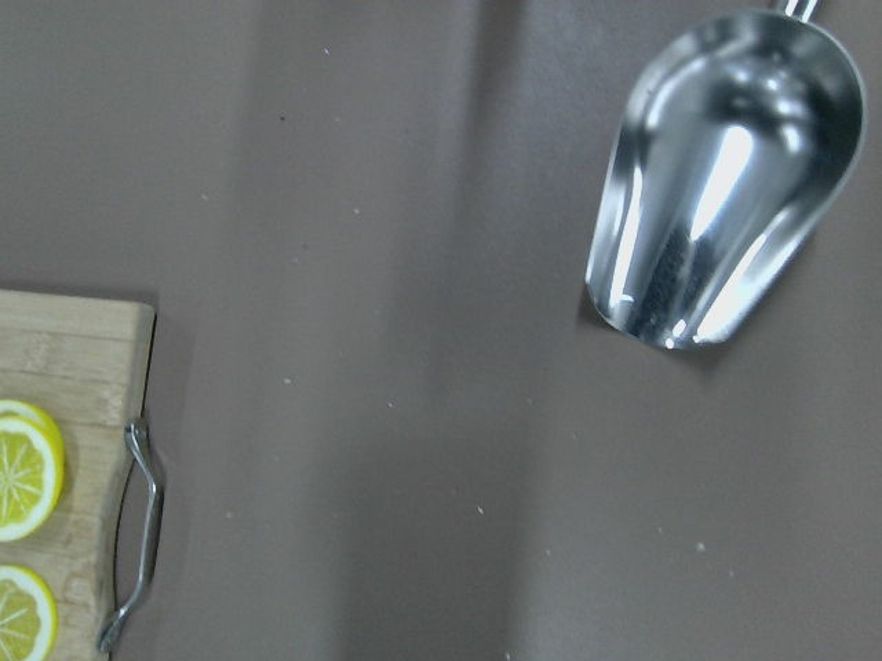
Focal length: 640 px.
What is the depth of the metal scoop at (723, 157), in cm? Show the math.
Actual size ~ 15.0 cm
Opposite edges: (612, 325), (812, 25)
Size in the image = sqrt((812 - 612)**2 + (325 - 25)**2) = 361 px
Distance = focal length * actual size / size in the image = 640 * 15.0 / 361 = 26.6 cm
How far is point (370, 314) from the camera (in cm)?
32.9
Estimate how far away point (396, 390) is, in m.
0.324
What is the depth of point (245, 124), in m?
0.348
